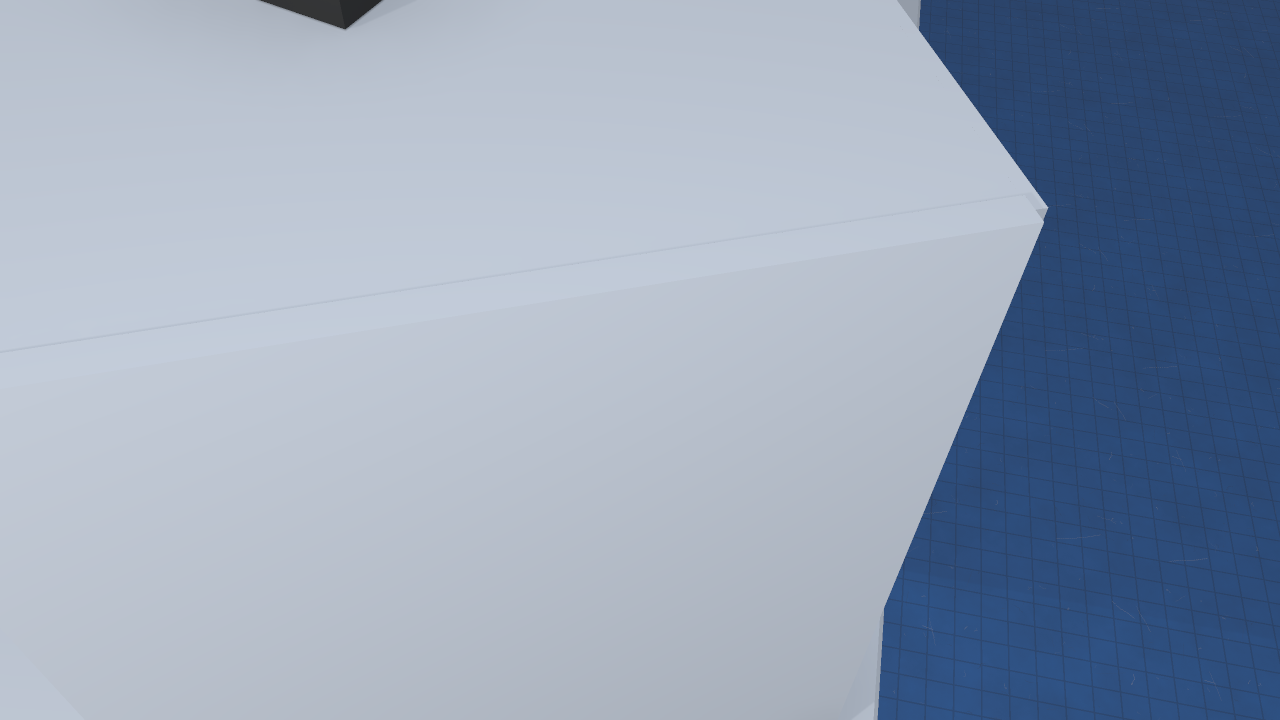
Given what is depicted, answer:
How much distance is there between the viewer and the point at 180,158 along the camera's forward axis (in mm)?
237

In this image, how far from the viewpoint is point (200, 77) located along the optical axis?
25.7 cm

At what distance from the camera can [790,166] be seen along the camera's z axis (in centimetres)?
24.1

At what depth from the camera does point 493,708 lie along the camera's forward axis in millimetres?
347

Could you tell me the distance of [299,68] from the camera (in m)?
0.260

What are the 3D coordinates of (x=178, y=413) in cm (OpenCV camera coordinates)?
(-9.0, 1.0, 21.0)

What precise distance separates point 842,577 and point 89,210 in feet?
0.761

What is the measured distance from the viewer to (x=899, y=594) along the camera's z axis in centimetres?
123.1

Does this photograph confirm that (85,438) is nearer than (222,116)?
Yes

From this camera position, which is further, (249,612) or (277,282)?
(249,612)

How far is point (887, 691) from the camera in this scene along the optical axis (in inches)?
45.48

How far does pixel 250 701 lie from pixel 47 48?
0.180m

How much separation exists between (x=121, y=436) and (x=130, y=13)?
0.124 metres

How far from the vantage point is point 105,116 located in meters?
0.246

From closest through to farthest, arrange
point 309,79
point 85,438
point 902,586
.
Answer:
point 85,438
point 309,79
point 902,586

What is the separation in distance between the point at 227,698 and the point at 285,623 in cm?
4.1

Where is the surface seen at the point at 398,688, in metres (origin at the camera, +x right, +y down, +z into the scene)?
(-0.072, 0.097, 0.320)

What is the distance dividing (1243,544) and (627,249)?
1307mm

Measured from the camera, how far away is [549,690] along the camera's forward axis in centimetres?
34.7

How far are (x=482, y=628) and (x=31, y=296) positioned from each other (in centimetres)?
14.9

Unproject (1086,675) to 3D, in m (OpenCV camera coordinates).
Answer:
(0.485, 0.342, 1.173)

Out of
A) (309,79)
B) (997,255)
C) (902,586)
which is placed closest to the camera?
(997,255)
